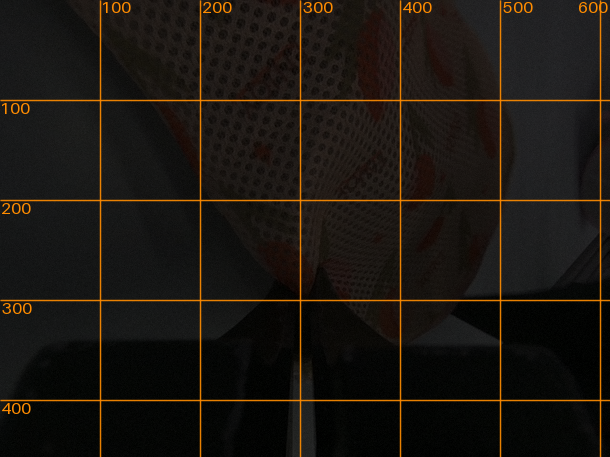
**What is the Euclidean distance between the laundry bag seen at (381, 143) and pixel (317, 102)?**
3.6 cm

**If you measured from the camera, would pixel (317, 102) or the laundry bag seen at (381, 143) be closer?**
pixel (317, 102)

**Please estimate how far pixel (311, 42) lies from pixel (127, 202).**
7.4 cm

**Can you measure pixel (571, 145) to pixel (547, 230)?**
11.4 cm

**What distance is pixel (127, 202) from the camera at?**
11.8 cm

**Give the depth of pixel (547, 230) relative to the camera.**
40.5 cm

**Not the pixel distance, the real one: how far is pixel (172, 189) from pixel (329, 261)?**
6.2 cm

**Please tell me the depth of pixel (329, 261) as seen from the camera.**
14.2 cm

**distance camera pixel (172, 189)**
12.7 cm

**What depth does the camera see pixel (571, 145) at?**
43.2 cm

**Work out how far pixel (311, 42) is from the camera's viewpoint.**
9.8 cm

